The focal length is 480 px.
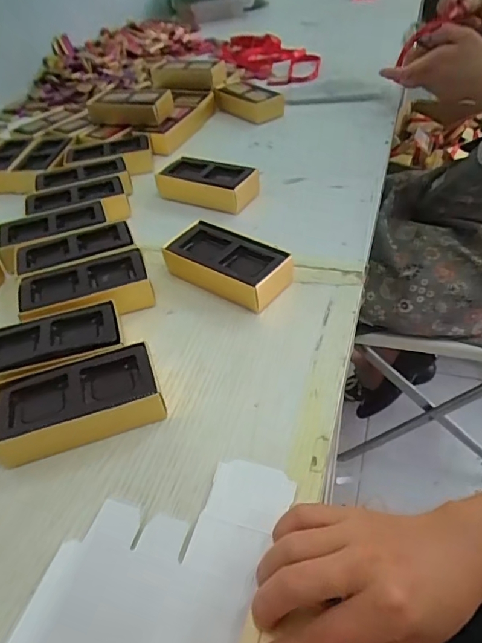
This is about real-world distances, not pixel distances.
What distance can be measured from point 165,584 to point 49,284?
28.6 cm

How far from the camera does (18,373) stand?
0.356 meters

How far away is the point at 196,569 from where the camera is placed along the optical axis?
0.273 meters

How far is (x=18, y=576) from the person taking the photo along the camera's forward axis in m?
0.280

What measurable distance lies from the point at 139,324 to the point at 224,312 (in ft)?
0.252

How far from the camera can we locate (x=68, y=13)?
1359 mm

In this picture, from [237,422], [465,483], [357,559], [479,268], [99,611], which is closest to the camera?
[357,559]

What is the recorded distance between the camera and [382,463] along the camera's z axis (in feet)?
3.502

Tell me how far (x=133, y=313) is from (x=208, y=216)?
0.602ft

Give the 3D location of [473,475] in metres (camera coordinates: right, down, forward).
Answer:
(0.508, 0.337, 1.050)

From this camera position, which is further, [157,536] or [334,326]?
[334,326]

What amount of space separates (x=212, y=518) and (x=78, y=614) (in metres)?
0.087

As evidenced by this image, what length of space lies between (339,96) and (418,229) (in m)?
0.254

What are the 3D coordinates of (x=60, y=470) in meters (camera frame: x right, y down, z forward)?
(-0.124, 0.102, 0.329)

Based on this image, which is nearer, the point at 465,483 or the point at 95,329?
the point at 95,329

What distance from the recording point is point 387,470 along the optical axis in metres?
1.066

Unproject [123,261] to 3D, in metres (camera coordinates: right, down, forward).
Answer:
(-0.110, -0.056, 0.450)

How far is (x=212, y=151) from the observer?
70.7 centimetres

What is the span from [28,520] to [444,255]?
26.09 inches

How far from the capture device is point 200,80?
0.784 m

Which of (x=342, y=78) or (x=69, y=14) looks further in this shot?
(x=69, y=14)

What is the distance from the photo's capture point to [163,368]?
388 millimetres

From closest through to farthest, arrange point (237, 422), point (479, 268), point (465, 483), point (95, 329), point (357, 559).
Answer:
point (357, 559)
point (237, 422)
point (95, 329)
point (479, 268)
point (465, 483)
